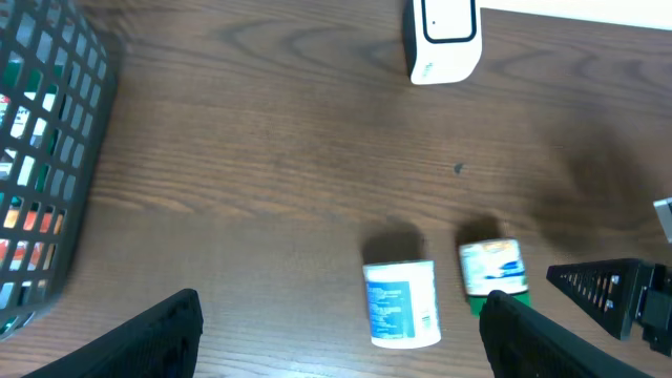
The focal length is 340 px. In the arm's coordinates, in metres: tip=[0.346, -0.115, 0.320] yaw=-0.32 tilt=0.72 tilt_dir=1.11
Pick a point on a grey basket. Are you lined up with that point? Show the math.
Grey basket: pixel (57, 72)
Where the gripper would land if lowered straight down: (304, 284)
Error right in the picture ≈ -0.257 m
Error up in the picture ≈ 0.204 m
Picture right, in the arm's axes = (cos(yaw), sin(yaw)) = (cos(-0.32), sin(-0.32)) = (0.949, -0.315)
Picture up, in the arm's axes = (-sin(yaw), cos(yaw)) = (0.315, 0.949)
Move = error right × picture right + error up × picture up = -0.257 × (0.949, -0.315) + 0.204 × (0.315, 0.949) = (-0.180, 0.275) m
Goal = tip + move = (0.346, -0.115) + (-0.180, 0.275) = (0.166, 0.160) m
Distance to move = √((-0.180)² + 0.275²) = 0.329 m
Lined up (within 0.02 m)? 0.329 ≥ 0.02, so no
